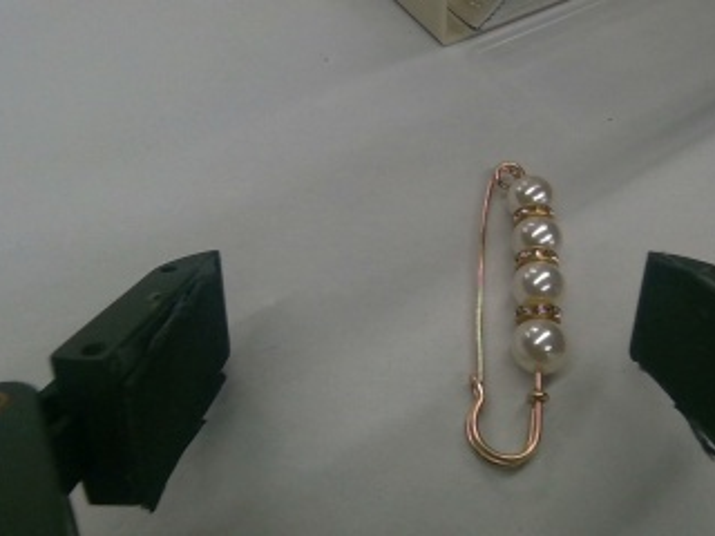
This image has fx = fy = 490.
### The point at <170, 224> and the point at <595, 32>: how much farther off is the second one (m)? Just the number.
0.048

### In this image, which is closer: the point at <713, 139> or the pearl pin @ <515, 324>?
pearl pin @ <515, 324>

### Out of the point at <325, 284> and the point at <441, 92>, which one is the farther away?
point at <441, 92>

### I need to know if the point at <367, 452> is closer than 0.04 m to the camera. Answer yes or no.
no

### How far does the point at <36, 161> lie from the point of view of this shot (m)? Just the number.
0.133

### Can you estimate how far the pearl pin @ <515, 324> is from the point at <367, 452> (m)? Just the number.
0.044

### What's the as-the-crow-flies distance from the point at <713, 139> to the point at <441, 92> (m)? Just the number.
0.085

